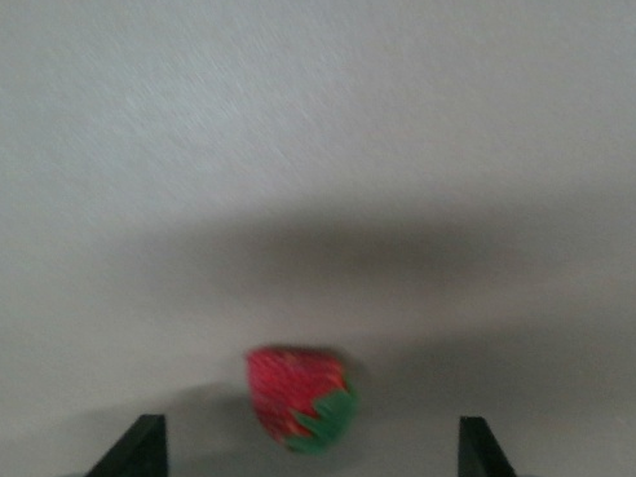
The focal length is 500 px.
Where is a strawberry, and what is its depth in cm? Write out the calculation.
Pixel: (305, 400)
Endpoints: (252, 400), (356, 400)
Apparent size = 356 − 252 = 104 px
Physical size ≈ 3.3 cm
Depth = focal length × physical size ÷ apparent size = 500 × 3.3 ÷ 104 = 15.9 cm
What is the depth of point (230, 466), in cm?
17.4
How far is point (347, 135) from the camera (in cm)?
16.1
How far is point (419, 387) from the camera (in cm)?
17.5
